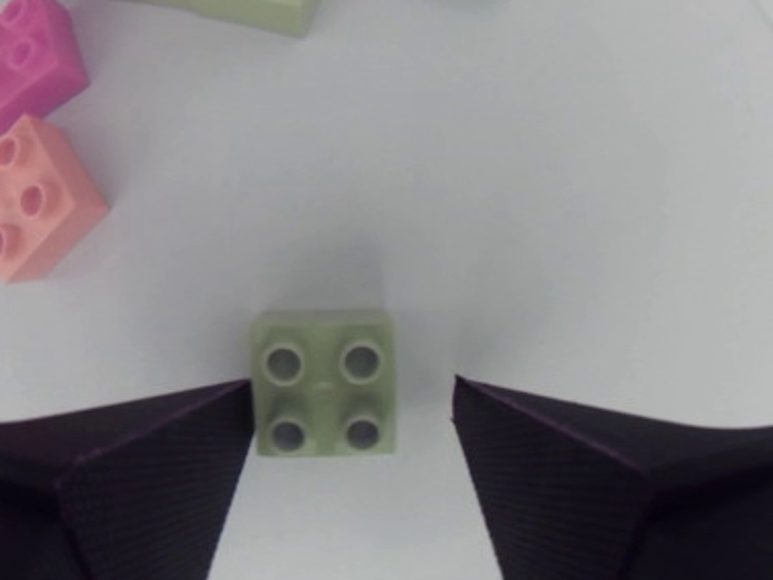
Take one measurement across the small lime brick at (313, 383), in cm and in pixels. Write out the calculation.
Real size ≈ 3.2 cm
Opposite edges: (252, 385), (396, 381)
Apparent size = √((396 − 252)² + (385 − 381)²) = 144 px
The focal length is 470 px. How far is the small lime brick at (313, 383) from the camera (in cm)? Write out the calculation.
Distance from the camera = focal length × real size / apparent size = 470 × 3.2 / 144 = 10.4 cm
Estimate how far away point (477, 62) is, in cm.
11.4
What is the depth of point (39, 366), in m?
0.110
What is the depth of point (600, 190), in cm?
11.8
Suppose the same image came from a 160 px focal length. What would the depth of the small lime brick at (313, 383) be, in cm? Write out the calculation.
Distance from the camera = focal length × real size / apparent size = 160 × 3.2 / 144 = 3.6 cm
